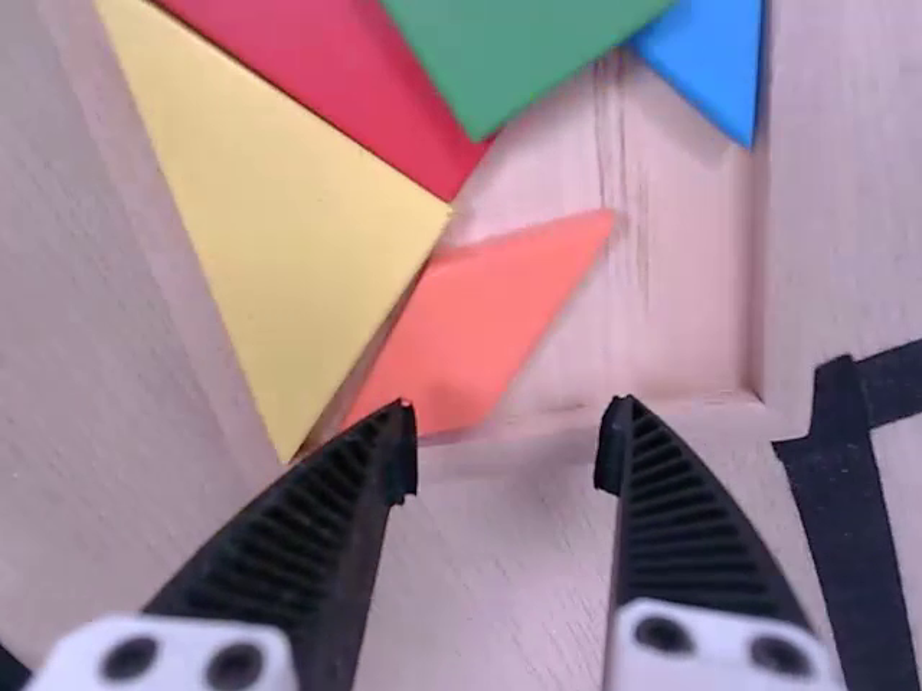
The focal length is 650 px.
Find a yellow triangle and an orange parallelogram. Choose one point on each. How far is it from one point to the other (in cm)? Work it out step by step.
Yellow triangle: at (274, 218), depth ~ 11.8 cm
Orange parallelogram: at (483, 324), depth ~ 12.7 cm
Offset across the image ~ 4.3 cm
Depth offset = 12.7 - 11.8 = 0.9 cm
Straight-line distance = sqrt(offset across the image**2 + depth offset**2) = sqrt(4.3**2 + 0.9**2) = 4.4 cm
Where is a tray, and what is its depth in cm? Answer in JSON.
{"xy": [679, 287], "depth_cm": 12.8}
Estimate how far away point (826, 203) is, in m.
0.12
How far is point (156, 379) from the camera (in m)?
0.14
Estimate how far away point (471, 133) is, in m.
0.11
